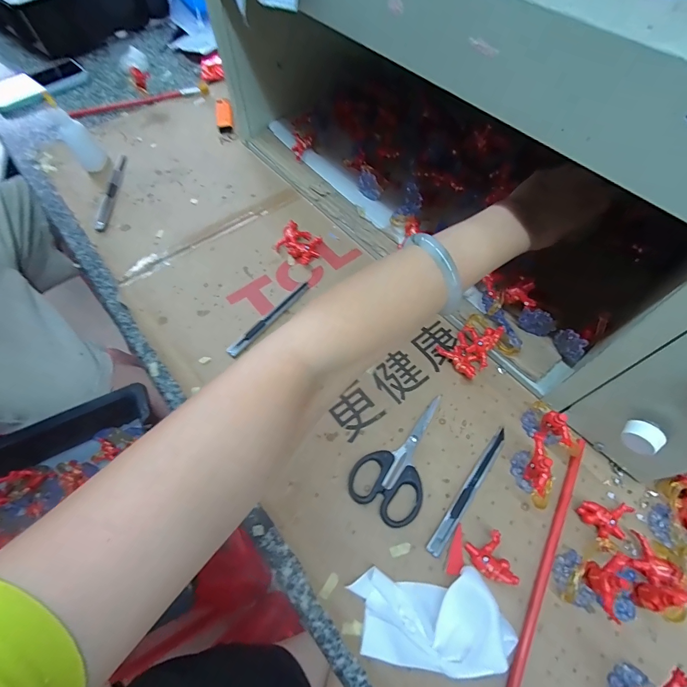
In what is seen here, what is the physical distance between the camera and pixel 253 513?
0.331 m

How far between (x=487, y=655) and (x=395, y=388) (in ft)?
0.711

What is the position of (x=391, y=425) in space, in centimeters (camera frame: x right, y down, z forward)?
(4.7, 8.1, 36.2)

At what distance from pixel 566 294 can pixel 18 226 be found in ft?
3.382

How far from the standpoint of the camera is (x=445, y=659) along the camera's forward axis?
25.8cm

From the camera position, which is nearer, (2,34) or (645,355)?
(645,355)

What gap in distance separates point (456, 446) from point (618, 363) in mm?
150

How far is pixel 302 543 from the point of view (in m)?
0.316

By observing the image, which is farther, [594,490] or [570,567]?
[594,490]

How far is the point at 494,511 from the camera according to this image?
0.323 meters

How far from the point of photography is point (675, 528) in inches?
11.92

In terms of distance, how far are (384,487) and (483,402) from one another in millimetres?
136

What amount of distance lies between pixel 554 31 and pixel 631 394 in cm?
25.7

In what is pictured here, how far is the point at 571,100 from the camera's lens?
209 millimetres

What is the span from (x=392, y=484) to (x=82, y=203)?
561 millimetres

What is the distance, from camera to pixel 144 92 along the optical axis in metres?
0.644

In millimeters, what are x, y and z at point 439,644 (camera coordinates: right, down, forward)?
(69, 217, 264)

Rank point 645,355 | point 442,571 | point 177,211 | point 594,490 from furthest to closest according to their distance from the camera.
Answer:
point 177,211, point 594,490, point 442,571, point 645,355

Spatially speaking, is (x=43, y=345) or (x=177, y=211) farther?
(x=43, y=345)

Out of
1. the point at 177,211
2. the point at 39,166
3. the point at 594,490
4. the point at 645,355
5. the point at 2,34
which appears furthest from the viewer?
the point at 2,34

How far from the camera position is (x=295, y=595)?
301 millimetres

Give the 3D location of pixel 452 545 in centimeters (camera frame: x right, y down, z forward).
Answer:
(9.2, 17.0, 30.8)

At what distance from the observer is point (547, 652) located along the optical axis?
27.5cm
